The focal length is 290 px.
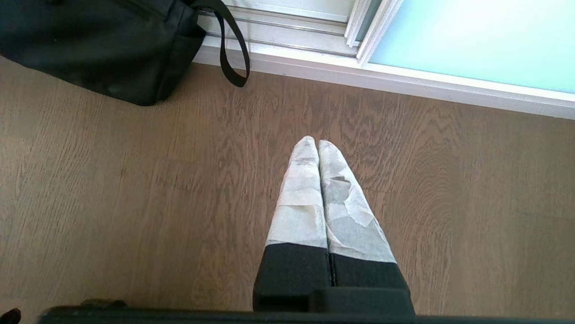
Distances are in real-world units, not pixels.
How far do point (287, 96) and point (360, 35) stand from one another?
0.585 feet

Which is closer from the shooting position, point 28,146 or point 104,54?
point 104,54

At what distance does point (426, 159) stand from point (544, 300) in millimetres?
367

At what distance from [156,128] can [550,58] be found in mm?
679

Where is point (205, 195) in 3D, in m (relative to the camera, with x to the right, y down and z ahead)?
(-0.166, 0.063, 0.568)

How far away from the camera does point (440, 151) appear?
1.943 feet

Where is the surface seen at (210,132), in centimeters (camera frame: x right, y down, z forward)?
(-15.9, -6.2, 58.0)

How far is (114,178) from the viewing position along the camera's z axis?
566 mm

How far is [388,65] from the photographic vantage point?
51.3 cm

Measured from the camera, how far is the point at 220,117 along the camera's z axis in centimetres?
58.4

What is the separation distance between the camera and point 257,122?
58.5 cm

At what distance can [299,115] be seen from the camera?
588 millimetres

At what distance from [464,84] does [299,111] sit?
308 millimetres

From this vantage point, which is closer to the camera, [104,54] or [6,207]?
[104,54]

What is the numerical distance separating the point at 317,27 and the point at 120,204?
19.97 inches

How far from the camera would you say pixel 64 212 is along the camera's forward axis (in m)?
0.56

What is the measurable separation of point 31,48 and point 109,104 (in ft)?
0.46

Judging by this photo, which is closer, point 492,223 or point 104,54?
point 104,54

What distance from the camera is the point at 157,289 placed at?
0.55 m

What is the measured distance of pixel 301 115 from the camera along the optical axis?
0.59 metres

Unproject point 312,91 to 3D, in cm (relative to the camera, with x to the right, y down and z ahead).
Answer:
(4.5, -14.7, 59.3)
